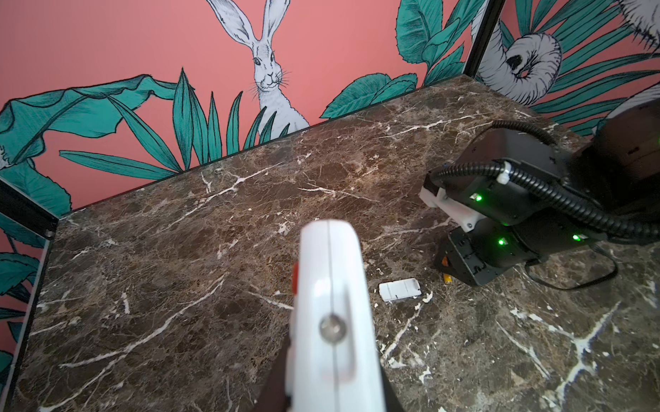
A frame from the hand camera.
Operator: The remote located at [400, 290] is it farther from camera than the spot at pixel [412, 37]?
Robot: no
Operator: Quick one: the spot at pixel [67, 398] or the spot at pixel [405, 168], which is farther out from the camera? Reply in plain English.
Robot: The spot at pixel [405, 168] sits farther back.
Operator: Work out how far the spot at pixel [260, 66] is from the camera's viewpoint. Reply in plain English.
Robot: It's roughly 51.1 cm from the lens.
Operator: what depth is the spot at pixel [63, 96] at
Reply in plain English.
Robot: About 39.3 cm.
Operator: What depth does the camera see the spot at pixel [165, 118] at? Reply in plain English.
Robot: 48.7 cm.
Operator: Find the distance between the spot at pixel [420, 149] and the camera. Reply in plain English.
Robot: The camera is 56.0 cm from the spot at pixel [420, 149].
